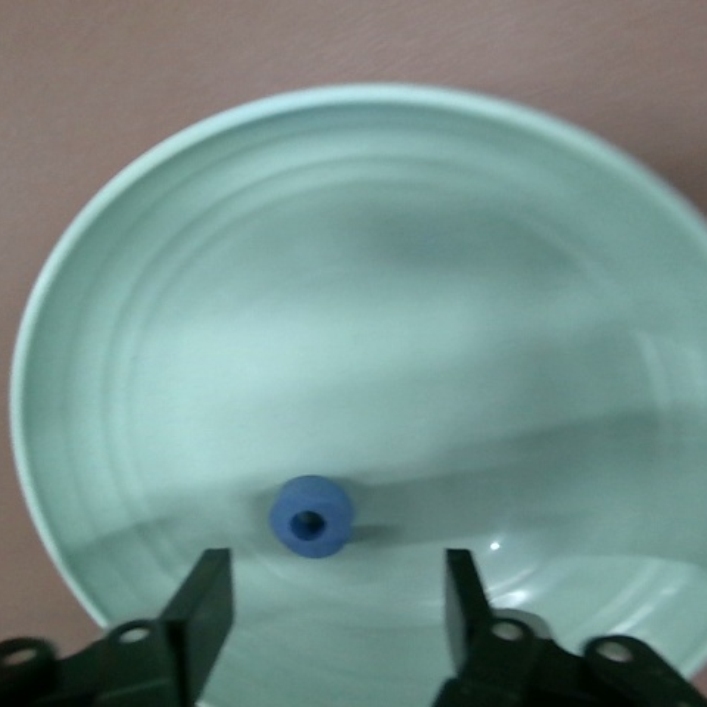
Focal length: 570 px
The gripper tips — how far from the pale green plate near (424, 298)? I need it in inches. Leave out the unit.

3.3

